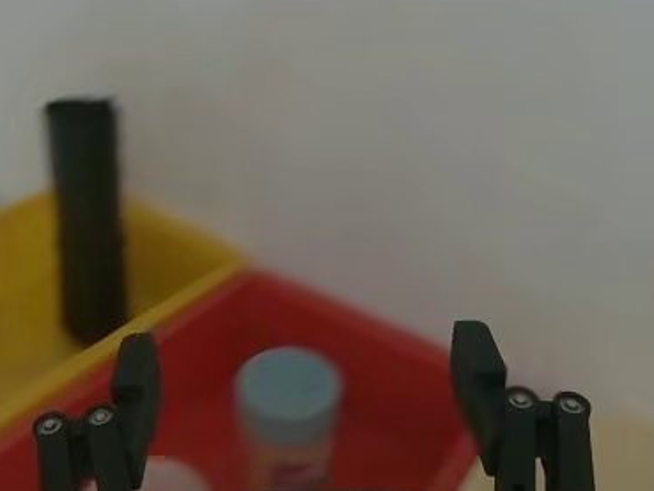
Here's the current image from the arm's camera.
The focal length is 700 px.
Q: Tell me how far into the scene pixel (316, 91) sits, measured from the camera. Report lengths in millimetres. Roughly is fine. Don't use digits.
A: Three hundred eighty-six millimetres
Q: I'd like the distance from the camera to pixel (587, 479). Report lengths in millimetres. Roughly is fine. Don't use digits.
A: One hundred forty-one millimetres
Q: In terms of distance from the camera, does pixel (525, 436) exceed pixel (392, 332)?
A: No
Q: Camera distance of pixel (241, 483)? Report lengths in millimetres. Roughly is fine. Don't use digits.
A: Three hundred sixty-six millimetres
